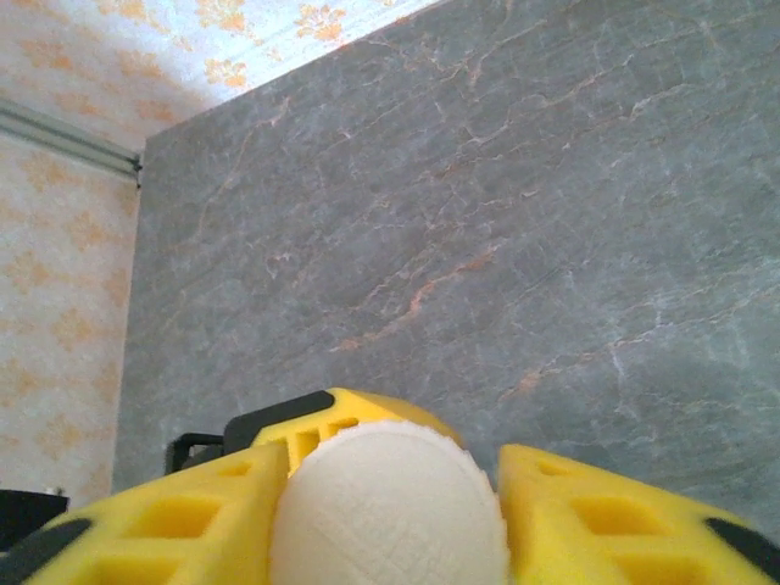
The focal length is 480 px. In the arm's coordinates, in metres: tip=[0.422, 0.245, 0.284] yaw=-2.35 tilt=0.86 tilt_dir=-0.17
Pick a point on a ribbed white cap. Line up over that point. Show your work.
Ribbed white cap: pixel (390, 513)
Going straight down, the gripper lands at: (396, 467)
Gap right in the image ≈ 0.007 m
Gap up in the image ≈ -0.006 m
Image right, in the arm's axes = (cos(yaw), sin(yaw)) = (cos(-2.35), sin(-2.35)) = (-0.703, -0.711)
Image up, in the arm's axes = (-sin(yaw), cos(yaw)) = (0.711, -0.703)
Move = gap right * image right + gap up * image up = 0.007 * (-0.703, -0.711) + (-0.006) * (0.711, -0.703) = (-0.009, -0.001) m
Target = tip + move = (0.422, 0.245) + (-0.009, -0.001) = (0.413, 0.244) m
Distance to move = sqrt((-0.009)^2 + (-0.001)^2) = 0.009 m
Lined up already (within 0.02 m)? 0.009 < 0.02, so yes
